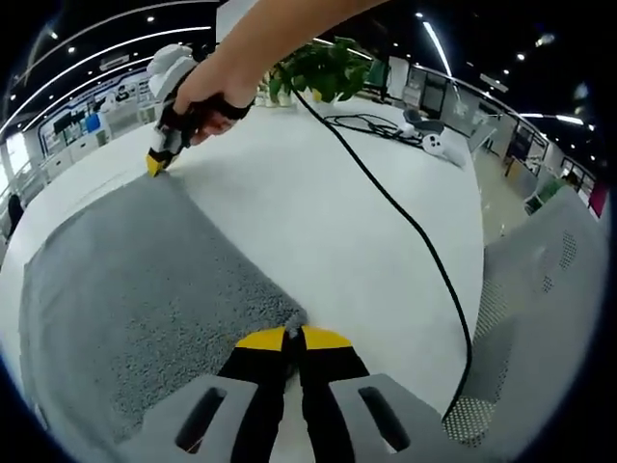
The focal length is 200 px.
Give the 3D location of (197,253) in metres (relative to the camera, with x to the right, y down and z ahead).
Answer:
(-0.089, 0.015, 0.157)

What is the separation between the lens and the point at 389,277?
6.35 inches

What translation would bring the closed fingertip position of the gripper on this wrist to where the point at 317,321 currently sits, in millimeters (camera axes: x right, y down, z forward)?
(13, 8, 7)

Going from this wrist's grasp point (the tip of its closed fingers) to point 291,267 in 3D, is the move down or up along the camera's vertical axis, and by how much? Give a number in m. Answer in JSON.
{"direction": "up", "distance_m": 0.025}

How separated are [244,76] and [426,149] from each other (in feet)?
1.616

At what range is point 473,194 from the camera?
31.2 centimetres

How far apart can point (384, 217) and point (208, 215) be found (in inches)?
7.61

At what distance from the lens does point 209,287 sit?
13.5 cm

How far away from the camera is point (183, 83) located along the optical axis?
0.481 feet

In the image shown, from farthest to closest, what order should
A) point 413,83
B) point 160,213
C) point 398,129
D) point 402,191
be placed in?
1. point 413,83
2. point 398,129
3. point 402,191
4. point 160,213

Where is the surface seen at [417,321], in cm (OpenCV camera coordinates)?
(9.0, 6.7, 13.1)

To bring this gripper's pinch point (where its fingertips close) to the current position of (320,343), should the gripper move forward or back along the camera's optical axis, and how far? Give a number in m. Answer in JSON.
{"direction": "back", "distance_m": 0.036}

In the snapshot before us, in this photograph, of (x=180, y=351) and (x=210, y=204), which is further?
(x=210, y=204)

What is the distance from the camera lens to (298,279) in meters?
0.155

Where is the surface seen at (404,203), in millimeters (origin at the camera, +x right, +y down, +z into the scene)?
(136, -44, 246)

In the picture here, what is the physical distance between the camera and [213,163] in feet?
0.961

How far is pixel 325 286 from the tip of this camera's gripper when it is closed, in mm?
36

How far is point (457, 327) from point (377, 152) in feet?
1.159

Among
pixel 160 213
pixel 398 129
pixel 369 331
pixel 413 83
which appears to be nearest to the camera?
pixel 369 331

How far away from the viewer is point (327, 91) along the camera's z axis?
49.3 centimetres

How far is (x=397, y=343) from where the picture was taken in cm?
11.9

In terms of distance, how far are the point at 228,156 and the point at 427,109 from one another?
692.7cm

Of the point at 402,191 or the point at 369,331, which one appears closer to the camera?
the point at 369,331

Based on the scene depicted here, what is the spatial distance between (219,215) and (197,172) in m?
0.125

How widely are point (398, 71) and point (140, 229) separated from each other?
684.5cm

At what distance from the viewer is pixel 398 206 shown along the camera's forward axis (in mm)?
230

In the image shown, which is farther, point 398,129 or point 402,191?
point 398,129
